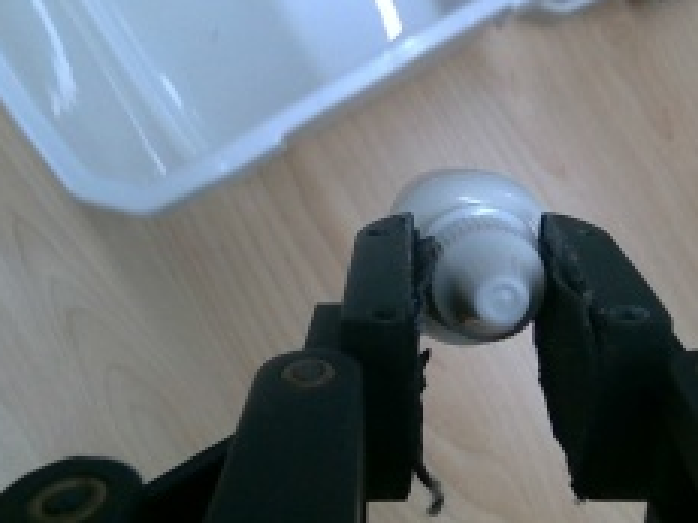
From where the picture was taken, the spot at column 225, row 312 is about 30 centimeters away.
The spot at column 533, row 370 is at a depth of 31 centimeters.
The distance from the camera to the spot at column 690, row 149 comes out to 30 centimeters.
